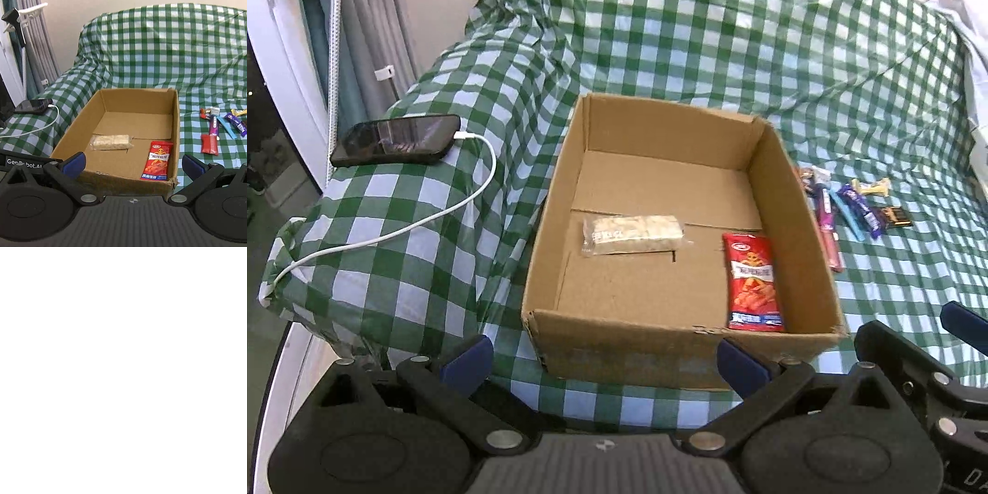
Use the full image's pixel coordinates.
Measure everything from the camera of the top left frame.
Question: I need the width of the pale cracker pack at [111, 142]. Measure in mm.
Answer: 43 millimetres

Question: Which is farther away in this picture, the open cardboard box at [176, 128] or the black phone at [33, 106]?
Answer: the black phone

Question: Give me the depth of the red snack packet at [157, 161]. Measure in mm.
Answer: 367 millimetres

